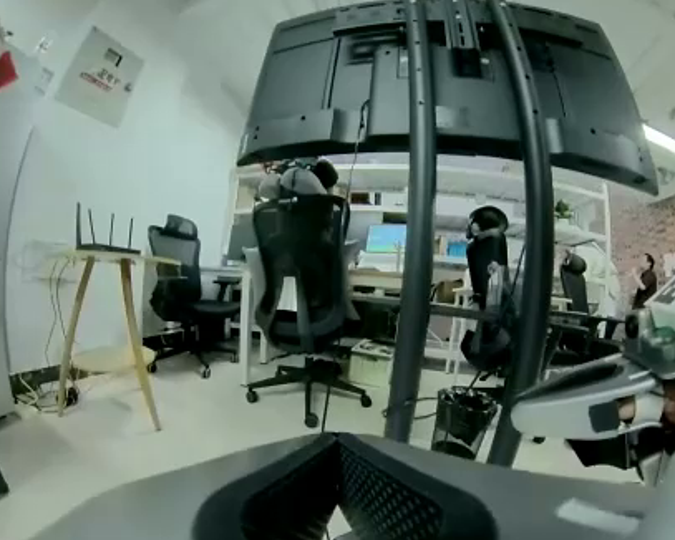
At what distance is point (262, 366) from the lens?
1.741 metres

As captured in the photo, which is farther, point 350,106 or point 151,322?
point 151,322

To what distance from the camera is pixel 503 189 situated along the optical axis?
2368 mm

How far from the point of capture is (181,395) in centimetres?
112.9

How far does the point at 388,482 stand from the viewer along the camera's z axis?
0.062 meters

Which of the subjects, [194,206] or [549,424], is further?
[194,206]

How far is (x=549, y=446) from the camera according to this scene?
0.810m

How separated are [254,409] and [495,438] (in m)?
1.123

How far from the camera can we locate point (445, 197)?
2579 mm

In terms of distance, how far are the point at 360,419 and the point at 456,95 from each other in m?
1.322

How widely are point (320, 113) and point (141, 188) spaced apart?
161.2 cm

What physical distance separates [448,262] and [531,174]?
1.920 metres

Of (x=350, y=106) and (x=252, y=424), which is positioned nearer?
(x=350, y=106)

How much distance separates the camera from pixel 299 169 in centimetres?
102.5

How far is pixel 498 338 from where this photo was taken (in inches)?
42.47

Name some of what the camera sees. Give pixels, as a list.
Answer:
- big screen [450,80]

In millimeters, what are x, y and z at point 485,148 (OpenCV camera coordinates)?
(332, -287, 510)

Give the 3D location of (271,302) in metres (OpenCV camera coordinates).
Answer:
(-0.339, 0.160, 1.235)
